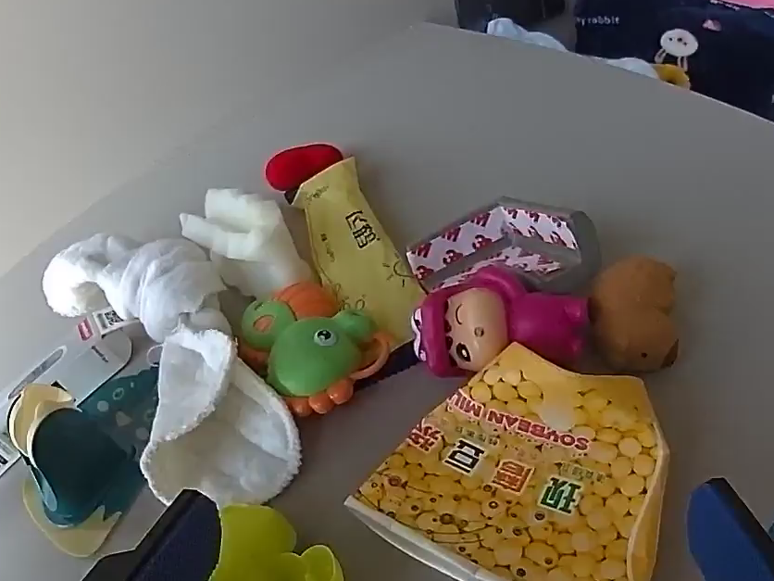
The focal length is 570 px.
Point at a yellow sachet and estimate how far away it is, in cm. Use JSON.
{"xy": [352, 246], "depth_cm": 26.7}
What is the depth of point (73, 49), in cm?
32.3
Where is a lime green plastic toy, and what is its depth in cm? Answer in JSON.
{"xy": [268, 580], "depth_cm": 16.4}
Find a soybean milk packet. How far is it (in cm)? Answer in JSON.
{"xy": [537, 497], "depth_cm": 17.7}
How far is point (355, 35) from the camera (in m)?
0.488
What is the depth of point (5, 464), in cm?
22.8
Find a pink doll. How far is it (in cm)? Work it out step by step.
Pixel: (491, 325)
Edge pixels: (413, 327), (587, 309)
Size in the image = √((587 − 413)² + (327 − 309)²) = 175 px
Physical size ≈ 6.5 cm
Distance = focal length × physical size / size in the image = 570 × 6.5 / 175 = 21.2 cm
